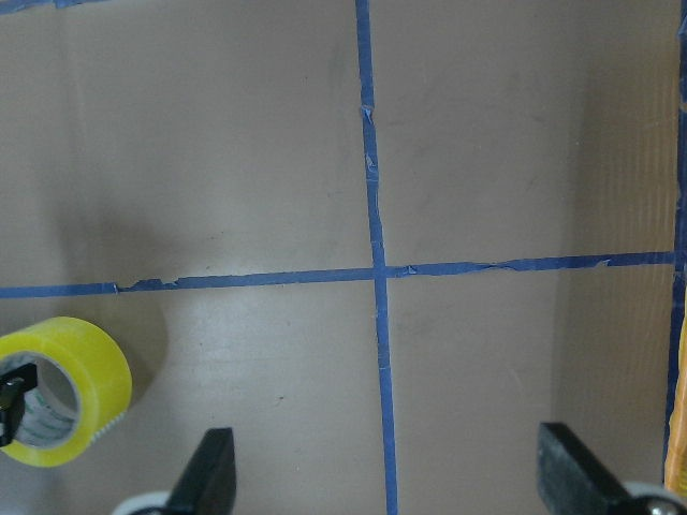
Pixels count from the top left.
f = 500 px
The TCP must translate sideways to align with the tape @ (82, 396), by 0.213 m to the left.
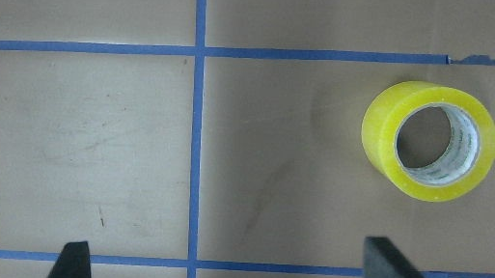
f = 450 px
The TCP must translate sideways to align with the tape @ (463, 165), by 0.253 m to the right.
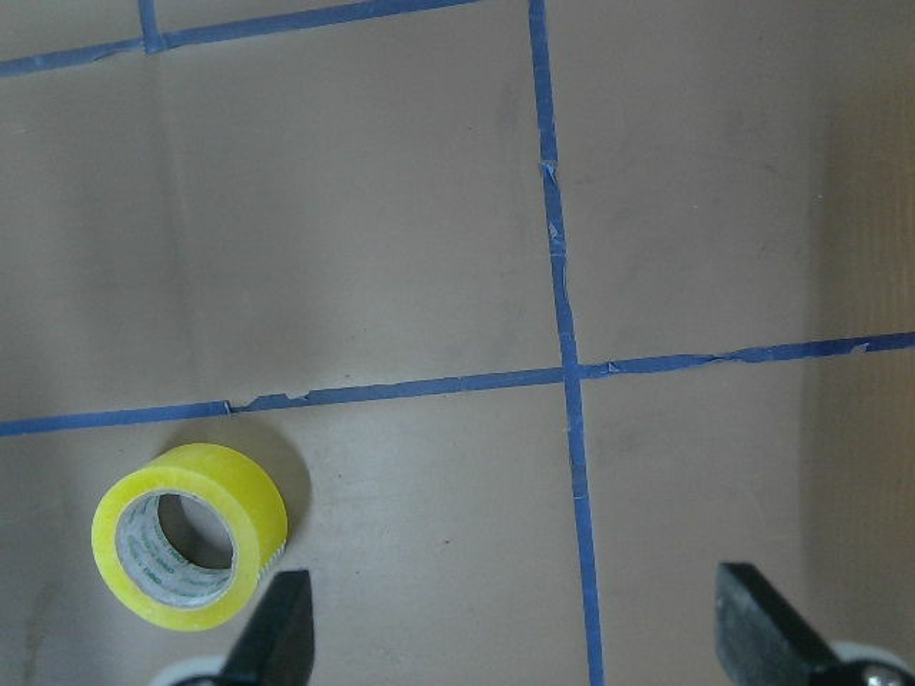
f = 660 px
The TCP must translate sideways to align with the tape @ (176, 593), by 0.200 m to the left.
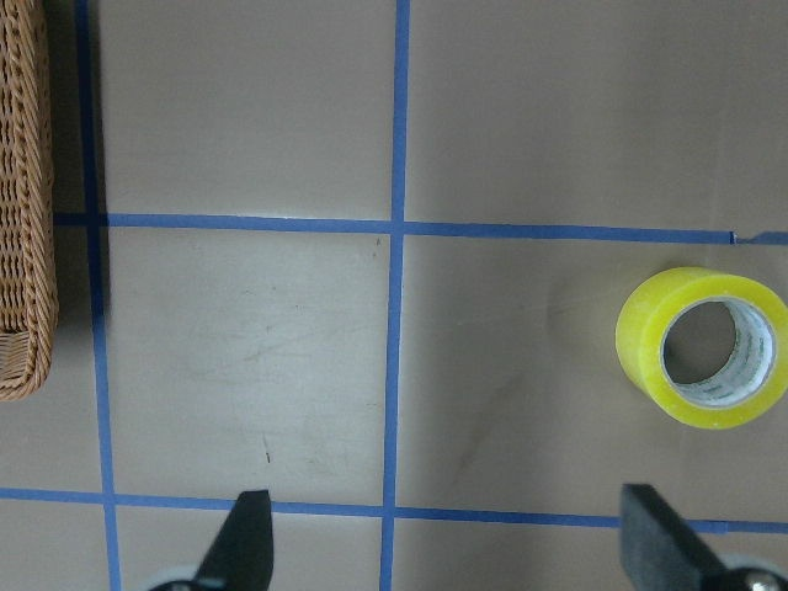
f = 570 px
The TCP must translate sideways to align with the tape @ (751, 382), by 0.242 m to the right.
